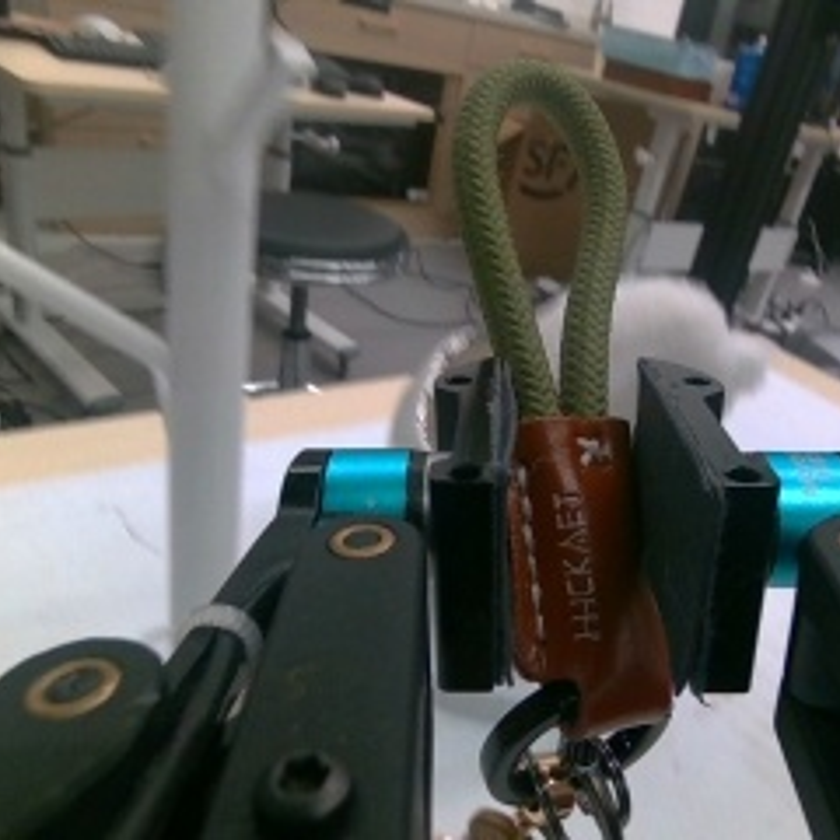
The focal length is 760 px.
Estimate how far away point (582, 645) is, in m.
0.092
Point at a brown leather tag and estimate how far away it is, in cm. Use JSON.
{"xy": [589, 628], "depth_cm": 9.3}
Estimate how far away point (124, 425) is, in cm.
40.1
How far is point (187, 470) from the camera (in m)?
0.212
